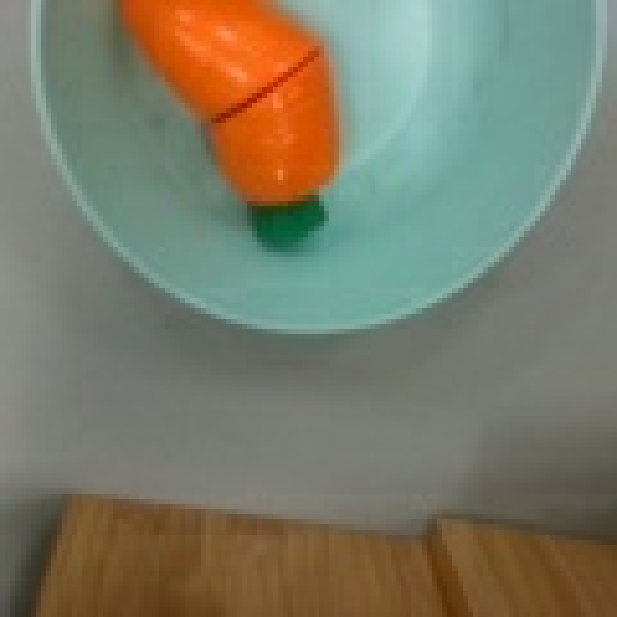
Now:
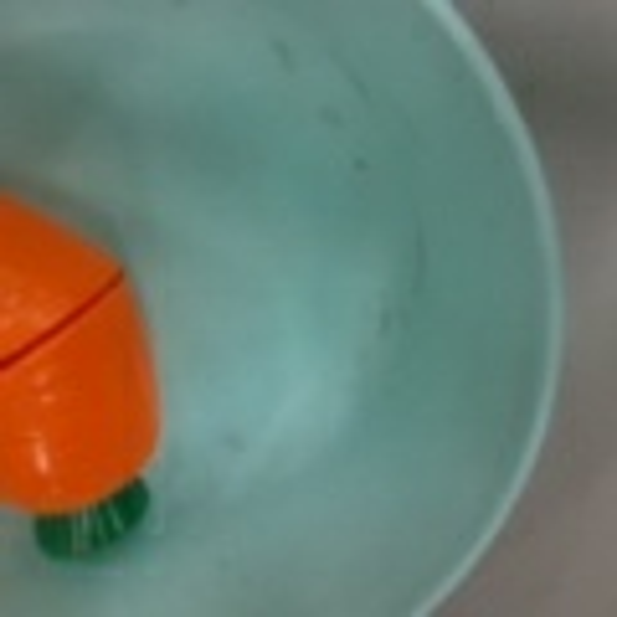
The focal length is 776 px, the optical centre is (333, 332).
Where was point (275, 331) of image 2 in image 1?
[397, 106]
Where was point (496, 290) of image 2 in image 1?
[557, 31]
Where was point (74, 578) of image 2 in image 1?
[281, 265]
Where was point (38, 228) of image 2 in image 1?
[267, 18]
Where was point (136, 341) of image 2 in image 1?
[324, 94]
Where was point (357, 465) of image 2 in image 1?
[459, 183]
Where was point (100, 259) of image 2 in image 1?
[302, 39]
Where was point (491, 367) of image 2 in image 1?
[553, 85]
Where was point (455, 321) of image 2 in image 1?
[527, 67]
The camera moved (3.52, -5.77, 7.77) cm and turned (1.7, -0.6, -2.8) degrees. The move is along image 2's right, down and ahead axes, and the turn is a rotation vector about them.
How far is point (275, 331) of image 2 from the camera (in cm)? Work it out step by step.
Match in image 1: (397, 106)
Lens distortion: small
Corrected for the turn = (397, 106) rotated by (-1.7, 0.6, 2.8) degrees = (415, 134)
Parallax in y = 134 - 331 = -197 px
Pixels from centre = 134 - 332 = -198 px
Depth = (focal length · move down - pixels from centre · move ahead) / parallax = (776 · (-5.77) - (-198) · 7.77) / (-197) = (-4477.52 - (-1538.46)) / (-197) = -2939.06 / (-197) = 14.9 cm
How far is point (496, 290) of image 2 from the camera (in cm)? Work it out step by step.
Match in image 1: (557, 31)
Lens distortion: small
Corrected for the turn = (557, 31) rotated by (-1.7, 0.6, 2.8) degrees = (577, 68)
Parallax in y = 68 - 290 = -222 px
Pixels from centre = 68 - 332 = -264 px
Depth = (focal length · move down - pixels from centre · move ahead) / parallax = (776 · (-5.77) - (-264) · 7.77) / (-222) = (-4477.52 - (-2051.28)) / (-222) = -2426.24 / (-222) = 10.9 cm
